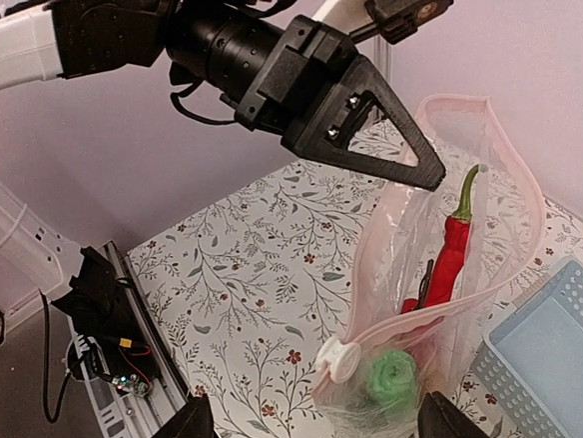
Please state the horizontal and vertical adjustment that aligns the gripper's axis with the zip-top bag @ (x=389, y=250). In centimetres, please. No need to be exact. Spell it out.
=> Four centimetres right, one centimetre up
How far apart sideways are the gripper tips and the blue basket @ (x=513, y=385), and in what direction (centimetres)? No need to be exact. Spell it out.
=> Twenty-one centimetres right
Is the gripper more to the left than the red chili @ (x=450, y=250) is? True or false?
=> True
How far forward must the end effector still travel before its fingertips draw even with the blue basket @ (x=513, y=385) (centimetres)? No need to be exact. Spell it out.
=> Fourteen centimetres
